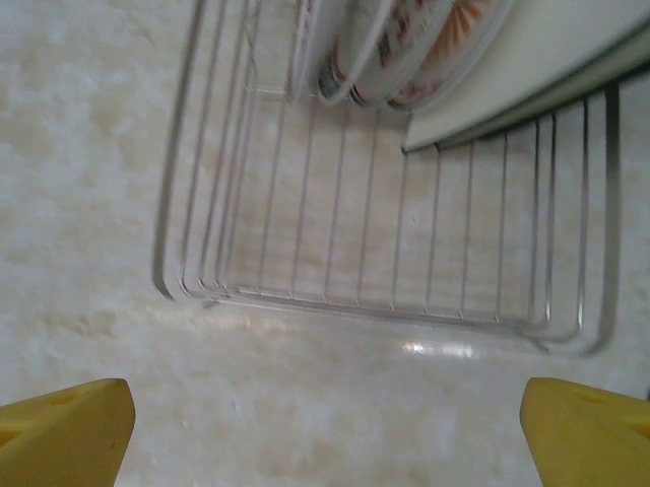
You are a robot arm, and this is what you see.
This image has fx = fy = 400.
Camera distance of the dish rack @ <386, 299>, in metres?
It's roughly 0.373 metres from the lens.
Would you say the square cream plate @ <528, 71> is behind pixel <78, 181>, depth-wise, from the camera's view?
no
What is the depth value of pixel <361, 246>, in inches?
The depth is 15.0 inches.
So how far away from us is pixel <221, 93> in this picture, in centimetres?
I'd estimate 41.3 centimetres.
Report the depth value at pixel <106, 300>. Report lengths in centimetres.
It's about 38.9 centimetres away.
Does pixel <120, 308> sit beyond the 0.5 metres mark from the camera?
no
